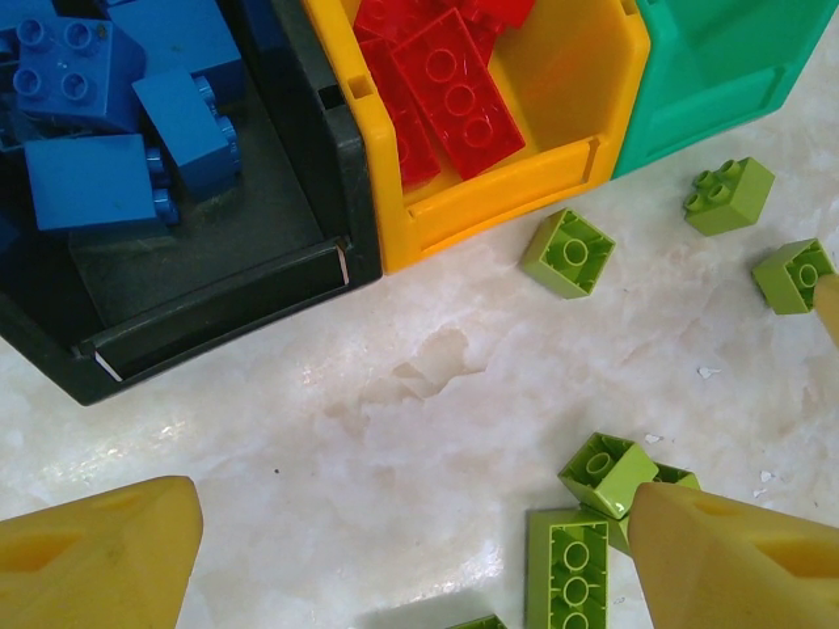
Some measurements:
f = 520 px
### Which is it in the photo: is the black container at (210,321) to the left or to the right of the long lime lego at (568,570)?
Left

### Getting the long lime lego at (568,570) to the green container at (734,79) means moving it which way on screen, right or left?
Right

### From the black container at (210,321), is the long lime lego at (568,570) down or up in the frame?
Down

### Does the green container at (734,79) need to move down or up in the image so that it reaches the long lime lego at (568,570)?
Down

